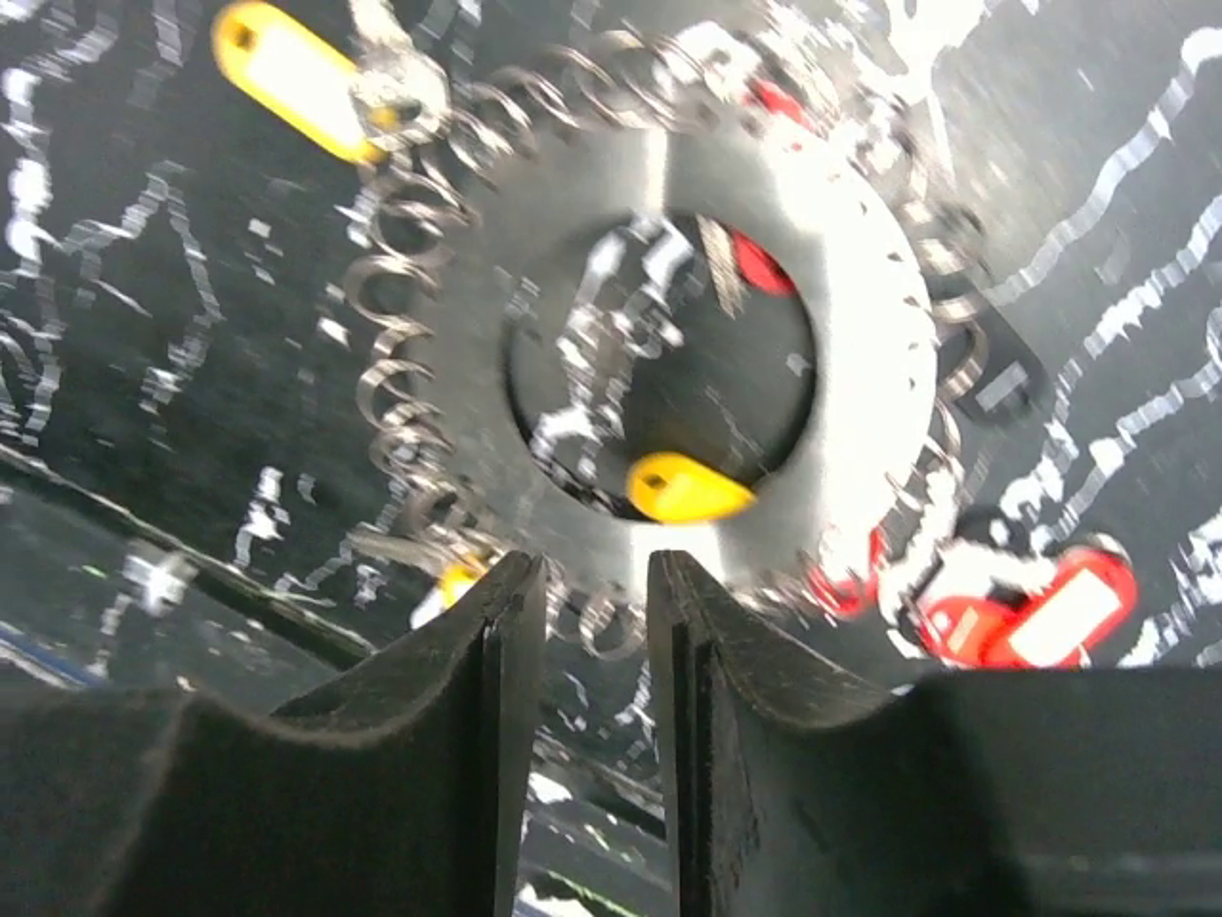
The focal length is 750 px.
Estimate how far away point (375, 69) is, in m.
0.19
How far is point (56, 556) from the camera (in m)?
0.27
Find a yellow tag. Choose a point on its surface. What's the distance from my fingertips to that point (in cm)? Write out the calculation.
Where the fingertips would meet: at (571, 550), depth ≈ 14.9 cm
Yellow tag: at (270, 56), depth ≈ 19.2 cm
Ahead = object depth − fingertip depth = 19.2 − 14.9 = 4.3 cm
Right of the fingertips ≈ -8.0 cm
Down from the fingertips ≈ -12.3 cm
Distance = √(ahead² + right² + down²) = √(4.3² + (-8.0)² + (-12.3)²) = 15.3 cm
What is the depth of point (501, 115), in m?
0.19
